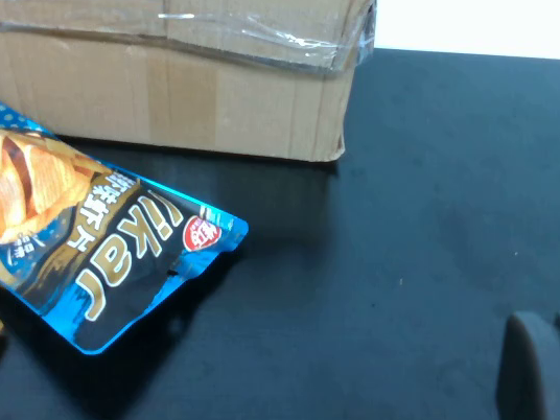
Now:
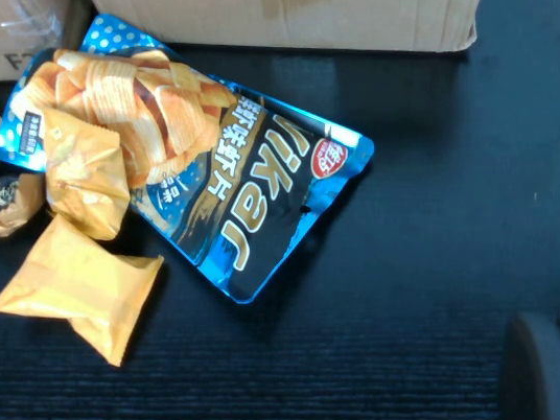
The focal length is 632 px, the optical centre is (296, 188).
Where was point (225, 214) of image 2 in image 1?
[83, 263]
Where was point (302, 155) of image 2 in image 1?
[174, 225]
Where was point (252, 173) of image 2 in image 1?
[119, 228]
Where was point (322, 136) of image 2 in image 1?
[196, 215]
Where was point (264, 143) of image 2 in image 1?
[136, 205]
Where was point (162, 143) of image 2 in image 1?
[23, 203]
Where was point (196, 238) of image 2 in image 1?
[46, 289]
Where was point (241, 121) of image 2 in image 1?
[114, 185]
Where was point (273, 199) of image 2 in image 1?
[139, 257]
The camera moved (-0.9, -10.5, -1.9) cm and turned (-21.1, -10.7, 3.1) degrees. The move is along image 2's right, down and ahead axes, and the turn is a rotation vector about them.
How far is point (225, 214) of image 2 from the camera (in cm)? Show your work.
In image 1: (83, 263)
Lens distortion: small
Without the rotation = (83, 263) rotated by (21.1, 10.7, -3.1) degrees = (204, 36)
Shift in y = 36 − 214 = -178 px
Pixels from centre = 36 − 188 = -152 px
Depth = (focal length × move down − pixels from centre × move ahead) / shift = (632 × (-10.5) − (-152) × (-1.9)) / (-178) = (-6636 − 288.8) / (-178) = -6924.8 / (-178) = 38.9 cm
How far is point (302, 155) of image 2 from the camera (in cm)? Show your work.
In image 1: (174, 225)
Lens distortion: small
Without the rotation = (174, 225) rotated by (21.1, 10.7, -3.1) degrees = (288, -10)
Shift in y = -10 − 155 = -165 px
Pixels from centre = -10 − 188 = -198 px
Depth = (focal length × move down − pixels from centre × move ahead) / shift = (632 × (-10.5) − (-198) × (-1.9)) / (-165) = (-6636 − 376.2) / (-165) = -7012.2 / (-165) = 42.5 cm
